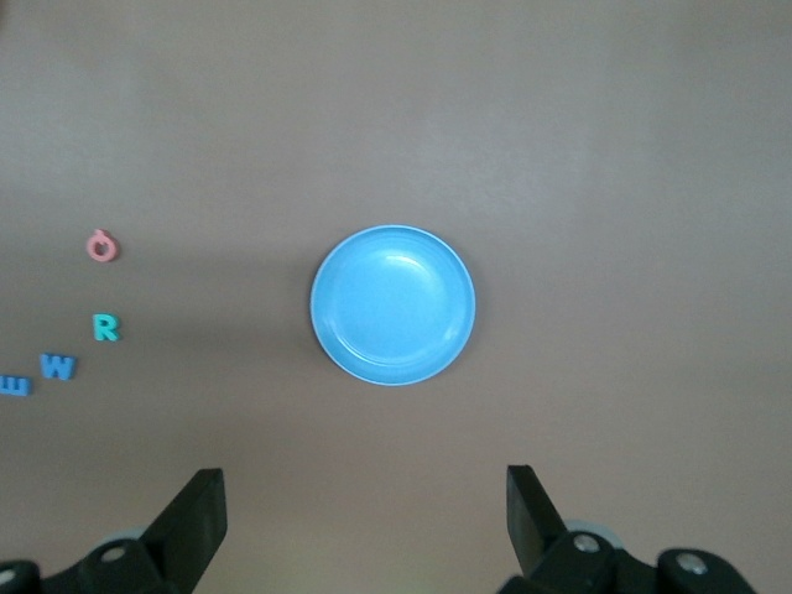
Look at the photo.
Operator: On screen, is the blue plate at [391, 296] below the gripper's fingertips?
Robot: No
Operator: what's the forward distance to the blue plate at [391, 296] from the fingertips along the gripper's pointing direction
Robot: Around 43.7 cm
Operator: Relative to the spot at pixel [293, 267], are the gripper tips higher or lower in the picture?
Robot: Lower
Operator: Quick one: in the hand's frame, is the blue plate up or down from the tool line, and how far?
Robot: Up 1.3 cm
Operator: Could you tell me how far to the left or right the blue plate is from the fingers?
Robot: Right 0.6 cm
